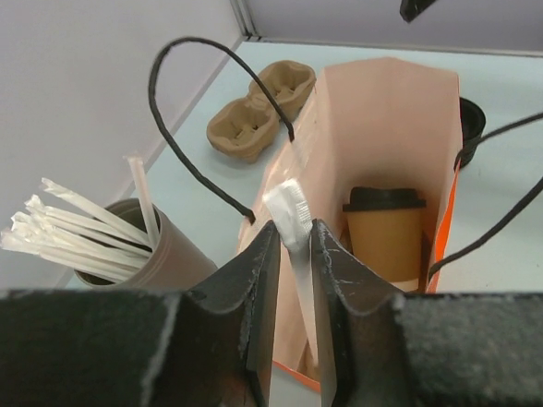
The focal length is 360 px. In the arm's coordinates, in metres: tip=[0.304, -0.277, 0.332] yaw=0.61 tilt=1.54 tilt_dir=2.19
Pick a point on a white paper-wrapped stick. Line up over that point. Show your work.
White paper-wrapped stick: pixel (291, 216)
Where the gripper would land: (294, 230)
Offset right in the image ≈ 0.002 m
Offset up in the image ≈ -0.002 m
Image right, in the arm's axes = (cos(yaw), sin(yaw)) = (cos(0.61), sin(0.61)) = (0.820, 0.573)
Image up, in the arm's axes = (-sin(yaw), cos(yaw)) = (-0.573, 0.820)
Move = offset right × image right + offset up × image up = 0.002 × (0.820, 0.573) + (-0.002) × (-0.573, 0.820) = (0.003, 0.000) m
New position = tip + move = (0.304, -0.277) + (0.003, 0.000) = (0.307, -0.277) m
Distance to move = √(0.003² + 0.000²) = 0.003 m
Lined up before moving (within 0.02 m)? 0.003 < 0.02, so yes
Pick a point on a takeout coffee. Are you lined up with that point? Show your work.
Takeout coffee: pixel (387, 235)
Where the gripper would land: (294, 230)
Offset right in the image ≈ 0.044 m
Offset up in the image ≈ 0.106 m
Image right, in the arm's axes = (cos(yaw), sin(yaw)) = (cos(0.61), sin(0.61)) = (0.820, 0.573)
Image up, in the arm's axes = (-sin(yaw), cos(yaw)) = (-0.573, 0.820)
Move = offset right × image right + offset up × image up = 0.044 × (0.820, 0.573) + 0.106 × (-0.573, 0.820) = (-0.025, 0.112) m
New position = tip + move = (0.304, -0.277) + (-0.025, 0.112) = (0.279, -0.165) m
Distance to move = √((-0.025)² + 0.112²) = 0.115 m
Lined up (within 0.02 m)? 0.115 ≥ 0.02, so no
